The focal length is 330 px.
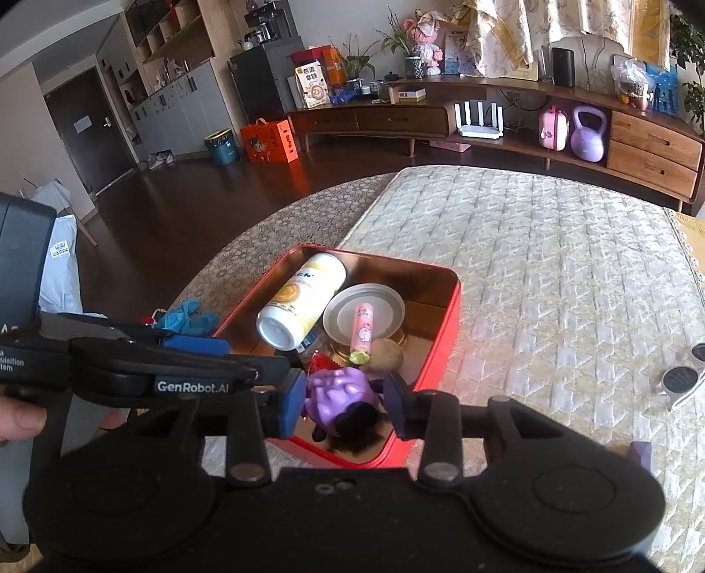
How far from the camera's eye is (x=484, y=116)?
57.06 inches

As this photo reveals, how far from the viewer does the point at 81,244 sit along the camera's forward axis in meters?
2.417

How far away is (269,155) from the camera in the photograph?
2.211 meters

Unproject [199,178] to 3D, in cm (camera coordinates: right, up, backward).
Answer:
(-127.3, 106.2, -252.0)

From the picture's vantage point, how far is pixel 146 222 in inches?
86.79

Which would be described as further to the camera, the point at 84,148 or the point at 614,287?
the point at 84,148

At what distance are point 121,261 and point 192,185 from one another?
953mm

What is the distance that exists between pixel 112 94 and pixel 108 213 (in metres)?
2.213

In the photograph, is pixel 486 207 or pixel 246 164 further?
pixel 246 164

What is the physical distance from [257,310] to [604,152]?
1628 mm

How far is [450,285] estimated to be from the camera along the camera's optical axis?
0.906 ft

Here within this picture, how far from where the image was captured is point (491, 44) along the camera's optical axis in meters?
1.155

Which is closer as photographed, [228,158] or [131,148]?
[228,158]

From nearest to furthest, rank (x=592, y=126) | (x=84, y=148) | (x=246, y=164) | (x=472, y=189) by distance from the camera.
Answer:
(x=472, y=189), (x=592, y=126), (x=246, y=164), (x=84, y=148)

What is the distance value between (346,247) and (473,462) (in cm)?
30.7

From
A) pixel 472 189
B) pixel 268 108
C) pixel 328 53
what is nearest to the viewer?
pixel 472 189

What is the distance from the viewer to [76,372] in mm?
96

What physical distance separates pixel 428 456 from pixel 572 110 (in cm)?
169.6

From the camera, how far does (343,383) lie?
0.737ft

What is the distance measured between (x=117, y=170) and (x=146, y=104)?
1.337 m

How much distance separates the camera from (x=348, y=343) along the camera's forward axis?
0.278m

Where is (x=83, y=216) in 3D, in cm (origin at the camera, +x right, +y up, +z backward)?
(-313.0, 100.9, -288.8)

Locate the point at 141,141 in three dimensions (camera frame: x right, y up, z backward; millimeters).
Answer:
(-2989, 2332, -3703)
